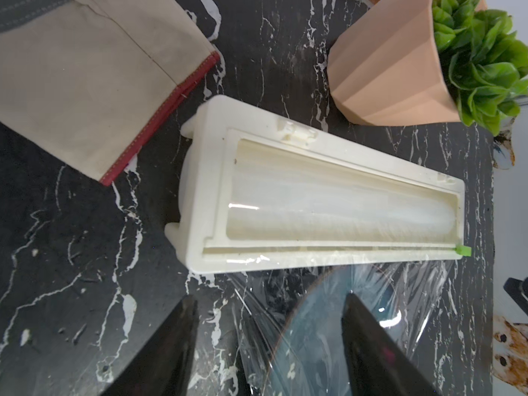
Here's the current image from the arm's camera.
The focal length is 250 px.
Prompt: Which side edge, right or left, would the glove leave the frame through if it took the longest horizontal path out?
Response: right

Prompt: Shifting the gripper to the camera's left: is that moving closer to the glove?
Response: yes

